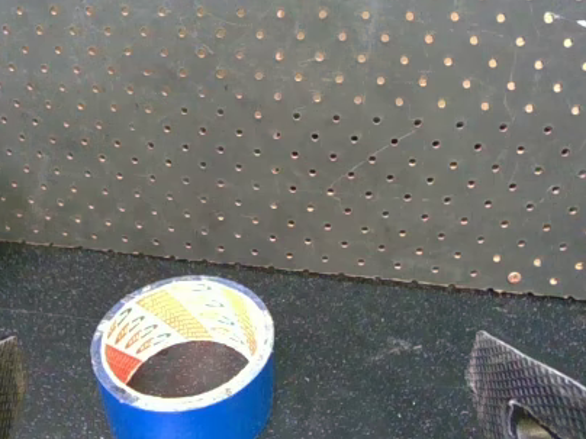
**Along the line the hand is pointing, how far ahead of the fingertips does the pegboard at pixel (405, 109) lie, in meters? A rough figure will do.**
0.21 m

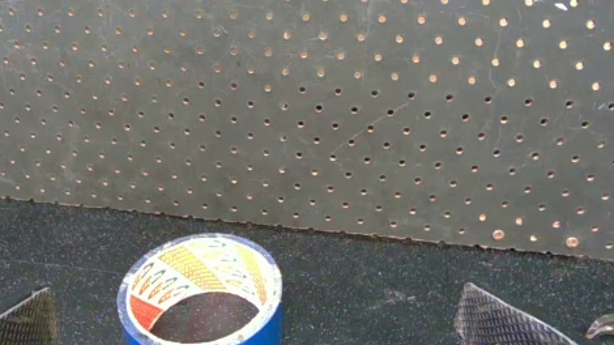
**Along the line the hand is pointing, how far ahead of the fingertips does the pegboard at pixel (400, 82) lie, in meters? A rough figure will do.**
0.21 m

